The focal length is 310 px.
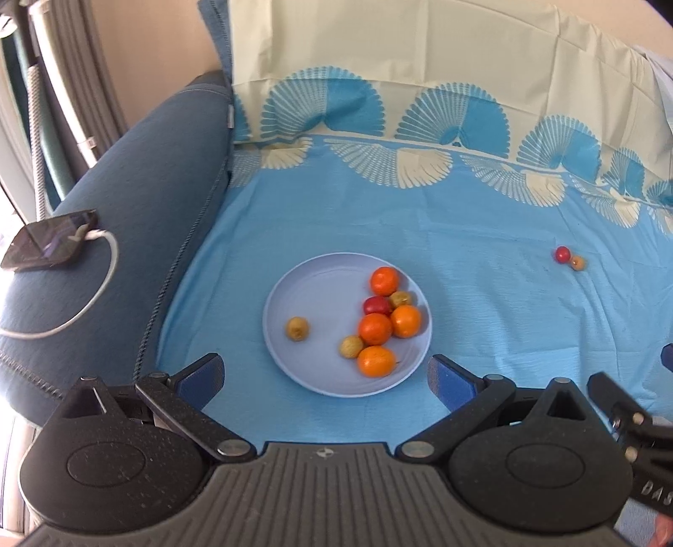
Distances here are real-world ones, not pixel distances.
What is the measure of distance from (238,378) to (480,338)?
0.30m

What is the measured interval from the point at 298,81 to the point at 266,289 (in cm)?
42.6

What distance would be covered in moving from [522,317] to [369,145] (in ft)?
1.44

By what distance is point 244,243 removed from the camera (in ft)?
1.52

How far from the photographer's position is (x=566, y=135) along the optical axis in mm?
531

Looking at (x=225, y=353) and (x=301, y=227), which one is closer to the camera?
(x=225, y=353)

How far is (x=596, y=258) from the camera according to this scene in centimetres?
43.7

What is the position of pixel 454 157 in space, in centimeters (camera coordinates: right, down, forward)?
(27.2, -26.8, 60.2)

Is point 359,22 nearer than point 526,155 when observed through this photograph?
Yes

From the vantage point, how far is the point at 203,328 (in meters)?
0.38

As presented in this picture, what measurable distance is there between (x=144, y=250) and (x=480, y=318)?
1.431 feet

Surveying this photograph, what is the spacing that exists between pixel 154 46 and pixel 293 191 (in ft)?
2.19

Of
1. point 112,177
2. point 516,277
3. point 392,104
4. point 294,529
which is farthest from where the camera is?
point 392,104

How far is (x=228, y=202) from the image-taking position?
0.52 meters

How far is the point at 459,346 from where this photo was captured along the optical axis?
0.36m

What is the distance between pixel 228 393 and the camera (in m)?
0.33

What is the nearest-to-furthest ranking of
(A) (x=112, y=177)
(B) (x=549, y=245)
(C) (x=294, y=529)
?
(C) (x=294, y=529), (A) (x=112, y=177), (B) (x=549, y=245)

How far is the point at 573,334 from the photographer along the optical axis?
0.35 meters

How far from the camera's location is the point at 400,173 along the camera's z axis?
56.2 centimetres

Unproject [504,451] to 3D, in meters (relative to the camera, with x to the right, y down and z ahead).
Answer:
(0.038, 0.037, 0.053)

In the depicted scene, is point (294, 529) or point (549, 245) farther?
point (549, 245)

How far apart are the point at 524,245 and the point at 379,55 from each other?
1.485 ft

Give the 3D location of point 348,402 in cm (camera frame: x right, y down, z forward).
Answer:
(2.1, 13.1, 32.1)
